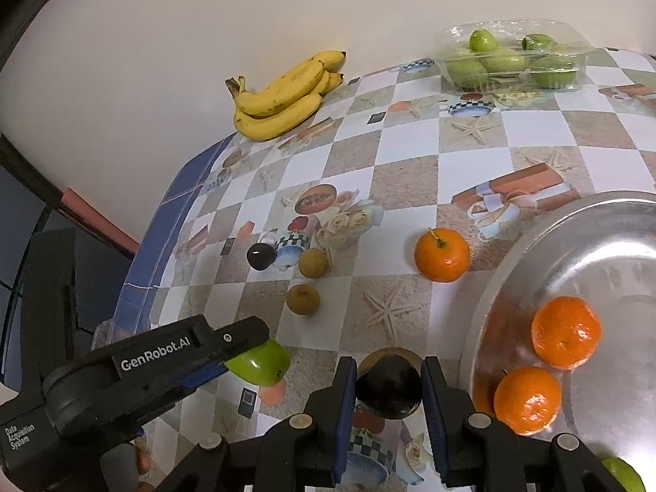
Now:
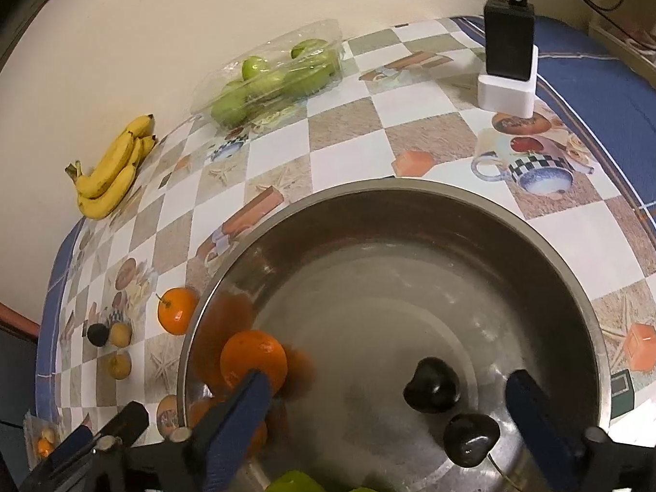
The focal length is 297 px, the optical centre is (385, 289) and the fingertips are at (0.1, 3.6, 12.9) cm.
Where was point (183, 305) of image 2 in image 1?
[462, 250]
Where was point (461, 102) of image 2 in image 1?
out of view
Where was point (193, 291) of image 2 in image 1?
[463, 239]
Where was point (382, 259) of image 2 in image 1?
out of view
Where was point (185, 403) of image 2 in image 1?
[474, 363]
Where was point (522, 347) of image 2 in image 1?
out of view
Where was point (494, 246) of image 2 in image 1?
out of view
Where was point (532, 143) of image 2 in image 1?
out of view
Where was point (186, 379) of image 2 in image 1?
[481, 336]
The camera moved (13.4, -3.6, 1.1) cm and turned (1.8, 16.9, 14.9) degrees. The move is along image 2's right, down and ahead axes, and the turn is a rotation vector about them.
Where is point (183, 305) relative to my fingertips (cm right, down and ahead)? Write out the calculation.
Same point in image 1: (462, 250)
Lens distortion: too large to triangulate
Depth ≈ 18.1 cm
Right of the camera ≈ -14.7 cm
Down from the camera ≈ 1.2 cm
From the fingertips = (right, down, depth) - fingertips = (-14.7, 1.2, 18.1) - (0.1, 3.6, 12.9) = (-14.8, -2.4, 5.2) cm
Between the fingers? no
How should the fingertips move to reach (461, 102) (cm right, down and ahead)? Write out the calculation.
Same point in image 1: out of view, so can't triangulate
Depth ≈ 22.0 cm
Right of the camera ≈ 6.8 cm
Down from the camera ≈ -16.6 cm
From the fingertips = (right, down, depth) - fingertips = (6.8, -16.6, 22.0) - (0.1, 3.6, 12.9) = (6.7, -20.2, 9.1) cm
Between the fingers? no
